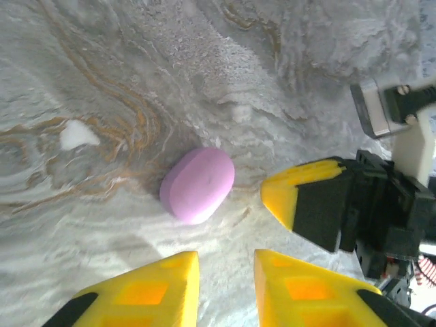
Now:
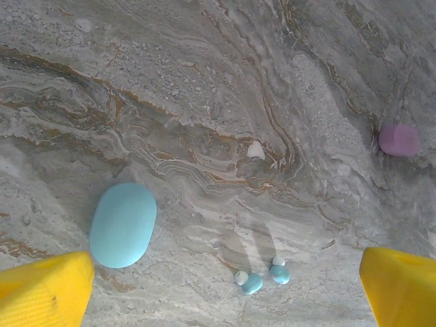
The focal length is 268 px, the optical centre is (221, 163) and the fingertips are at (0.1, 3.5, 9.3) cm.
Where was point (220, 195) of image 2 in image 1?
[32, 229]
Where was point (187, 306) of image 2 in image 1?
out of view
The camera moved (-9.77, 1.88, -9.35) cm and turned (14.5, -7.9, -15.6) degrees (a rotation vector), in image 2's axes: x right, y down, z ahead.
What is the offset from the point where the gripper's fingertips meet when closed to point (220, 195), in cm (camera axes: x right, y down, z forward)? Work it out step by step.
Same point in image 1: (32, 229)
Lens distortion: small
Corrected for the turn = (32, 229) rotated by (-14.5, 7.9, 15.6) degrees = (53, 247)
Disparity in x = 53 - 220 = -167 px
Pixels from centre = 53 - 221 = -168 px
Depth = (focal length · move right - pixels from centre · move ahead) / disparity = (268 · (-9.77) - (-168) · (-9.35)) / (-167) = (-2618.36 - 1570.8) / (-167) = -4189.16 / (-167) = 25.1 cm
Right of the camera = (x - centre x) · depth / focal length = (220 - 221) · 25.1 / 268 = -0.1 cm
Down from the camera = (y - centre y) · depth / focal length = (195 - 163) · 25.1 / 268 = 3.0 cm
From the fingertips = (right, down, depth) - fingertips = (-0.1, 3.0, 25.1) - (0.1, 3.5, 9.3) = (-0.2, -0.5, 15.8) cm
Would the fingertips close on that exact spot? no
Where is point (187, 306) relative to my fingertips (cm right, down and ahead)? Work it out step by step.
Same point in image 1: out of view, so can't triangulate
Depth ≈ 23.0 cm
Right of the camera = (x - centre x) · depth / focal length = (187 - 221) · 23.0 / 268 = -2.9 cm
Down from the camera = (y - centre y) · depth / focal length = (306 - 163) · 23.0 / 268 = 12.3 cm
From the fingertips = (right, down, depth) - fingertips = (-2.9, 12.3, 23.0) - (0.1, 3.5, 9.3) = (-3.0, 8.8, 13.7) cm
Would the fingertips close on that exact spot? no
